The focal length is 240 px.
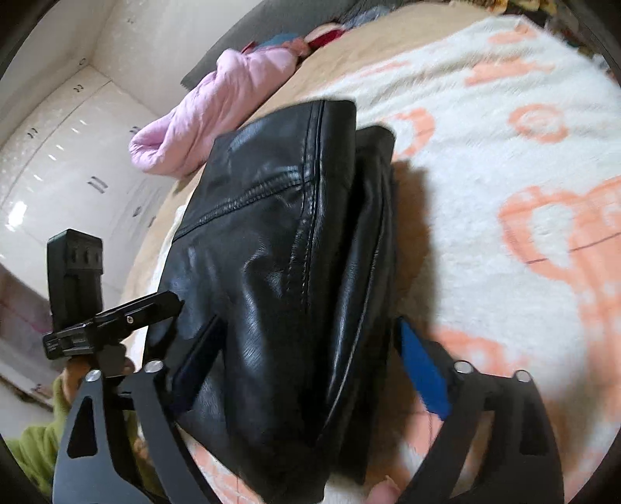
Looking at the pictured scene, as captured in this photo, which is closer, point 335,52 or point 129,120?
point 335,52

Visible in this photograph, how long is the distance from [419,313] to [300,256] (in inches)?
3.24

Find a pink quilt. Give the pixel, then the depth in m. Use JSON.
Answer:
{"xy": [202, 116], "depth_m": 0.791}

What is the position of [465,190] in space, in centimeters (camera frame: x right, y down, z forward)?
(11.8, -4.8, 14.7)

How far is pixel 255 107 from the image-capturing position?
0.867 m

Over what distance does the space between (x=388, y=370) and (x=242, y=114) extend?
1.042 m

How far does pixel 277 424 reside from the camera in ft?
0.269

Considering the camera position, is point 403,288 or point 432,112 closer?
point 403,288

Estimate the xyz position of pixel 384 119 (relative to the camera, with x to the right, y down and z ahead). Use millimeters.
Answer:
(94, -169, 254)

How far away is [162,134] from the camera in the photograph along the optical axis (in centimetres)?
93.5

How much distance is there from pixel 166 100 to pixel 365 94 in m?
2.738

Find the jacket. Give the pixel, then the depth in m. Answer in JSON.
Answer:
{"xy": [271, 232], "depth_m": 0.129}

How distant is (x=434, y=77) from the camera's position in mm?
225

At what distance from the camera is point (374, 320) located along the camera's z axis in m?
0.106

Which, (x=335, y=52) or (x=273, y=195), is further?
(x=335, y=52)

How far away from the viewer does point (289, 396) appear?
89mm

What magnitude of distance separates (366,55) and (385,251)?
2.165ft

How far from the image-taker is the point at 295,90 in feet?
2.151

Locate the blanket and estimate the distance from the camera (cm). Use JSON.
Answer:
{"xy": [484, 154], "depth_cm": 14.5}

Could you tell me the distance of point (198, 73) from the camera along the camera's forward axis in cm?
150.6
